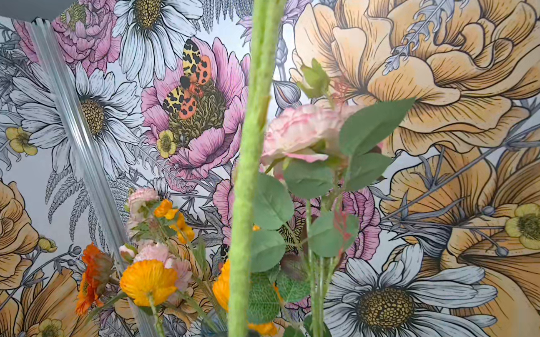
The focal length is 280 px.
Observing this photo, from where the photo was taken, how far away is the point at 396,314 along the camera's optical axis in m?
0.544

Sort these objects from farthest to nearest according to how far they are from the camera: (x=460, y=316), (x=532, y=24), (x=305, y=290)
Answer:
(x=460, y=316) > (x=532, y=24) > (x=305, y=290)

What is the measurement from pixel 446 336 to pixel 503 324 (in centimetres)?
8.5

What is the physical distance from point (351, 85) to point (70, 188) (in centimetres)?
69.3

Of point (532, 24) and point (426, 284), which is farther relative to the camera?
point (426, 284)

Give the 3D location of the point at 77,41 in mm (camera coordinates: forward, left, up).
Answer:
(688, 499, 306)

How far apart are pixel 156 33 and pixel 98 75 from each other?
0.685 ft

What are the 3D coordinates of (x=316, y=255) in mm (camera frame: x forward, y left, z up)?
(228, -36, -66)

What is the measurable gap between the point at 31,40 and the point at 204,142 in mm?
530

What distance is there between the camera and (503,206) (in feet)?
1.528

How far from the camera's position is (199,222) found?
0.666 m

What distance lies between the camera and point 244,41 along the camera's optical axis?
556 mm

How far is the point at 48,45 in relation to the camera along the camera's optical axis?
2.266ft

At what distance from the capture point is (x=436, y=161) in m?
0.485

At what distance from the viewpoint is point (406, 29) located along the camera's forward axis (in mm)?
471

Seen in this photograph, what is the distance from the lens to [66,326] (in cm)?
58.1

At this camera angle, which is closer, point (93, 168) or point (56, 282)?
point (56, 282)

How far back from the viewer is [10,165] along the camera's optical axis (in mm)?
557

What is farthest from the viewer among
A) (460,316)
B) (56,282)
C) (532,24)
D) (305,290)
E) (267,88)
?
(56,282)

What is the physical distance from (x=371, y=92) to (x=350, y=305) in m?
0.384

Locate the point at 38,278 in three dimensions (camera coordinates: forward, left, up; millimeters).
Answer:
(553, 517, -229)

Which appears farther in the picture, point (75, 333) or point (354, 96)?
point (75, 333)

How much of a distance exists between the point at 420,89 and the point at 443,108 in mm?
44
